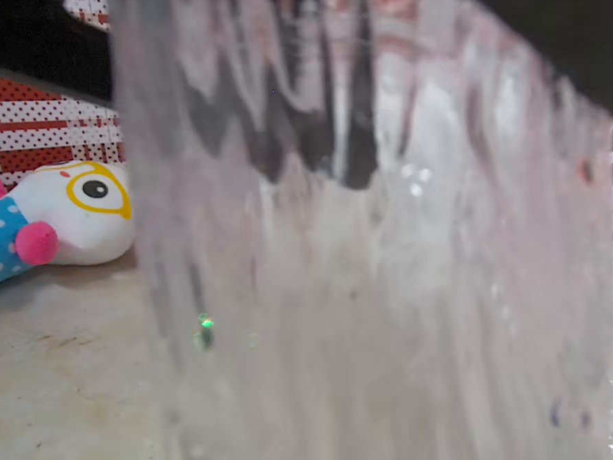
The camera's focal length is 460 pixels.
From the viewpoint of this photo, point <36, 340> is 40.6 centimetres away.
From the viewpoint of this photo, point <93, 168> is 50.7 centimetres away.
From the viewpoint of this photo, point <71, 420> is 33.1 centimetres away.
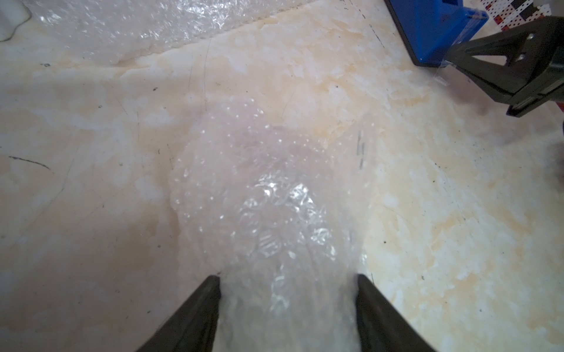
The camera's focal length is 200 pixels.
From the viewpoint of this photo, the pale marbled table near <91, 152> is 14.0 centimetres away.
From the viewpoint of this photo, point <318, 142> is 19.2 centimetres away.
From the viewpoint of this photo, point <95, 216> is 12.9 centimetres away.
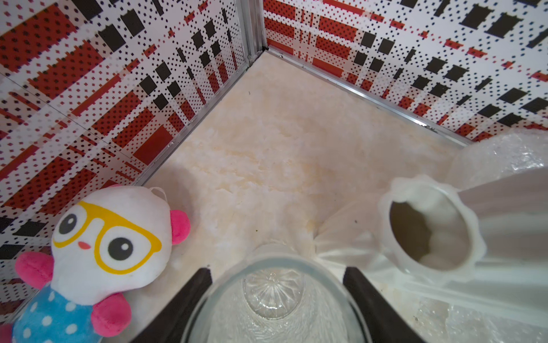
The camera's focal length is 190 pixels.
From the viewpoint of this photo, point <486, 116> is 31.3 centimetres away.
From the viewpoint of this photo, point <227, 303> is 7.9 centimetres away.
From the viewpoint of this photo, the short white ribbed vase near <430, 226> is 11.6 centimetres away.
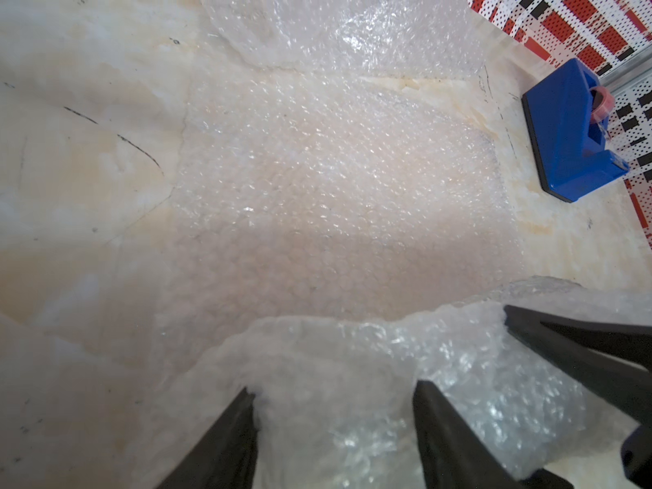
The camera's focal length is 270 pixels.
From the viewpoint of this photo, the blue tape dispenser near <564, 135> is 31.6 centimetres away.
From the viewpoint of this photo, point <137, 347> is 12.3 centimetres away.
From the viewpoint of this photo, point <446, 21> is 23.9 centimetres away.
